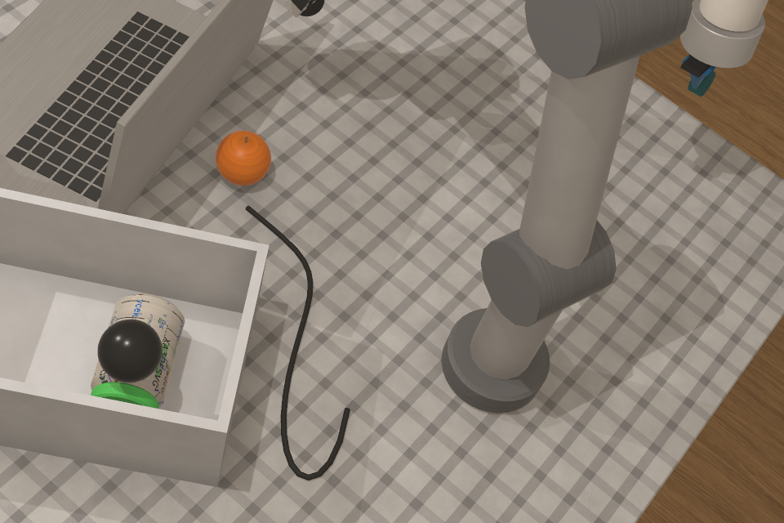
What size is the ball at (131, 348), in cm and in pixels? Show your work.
True size: about 5.5 cm
Endpoints: (107, 373), (152, 328)
Size in pixels = sqrt((152 - 107)^2 + (373 - 328)^2) = 64 px
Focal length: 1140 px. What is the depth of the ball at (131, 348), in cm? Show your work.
Distance from the camera = focal length * true size / size in pixels = 1140 * 5.5 / 64 = 98.0 cm
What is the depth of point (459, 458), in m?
1.138
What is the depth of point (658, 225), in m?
1.359
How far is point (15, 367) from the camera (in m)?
1.097
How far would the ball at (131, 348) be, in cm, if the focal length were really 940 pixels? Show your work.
Distance from the camera = focal length * true size / size in pixels = 940 * 5.5 / 64 = 80.8 cm
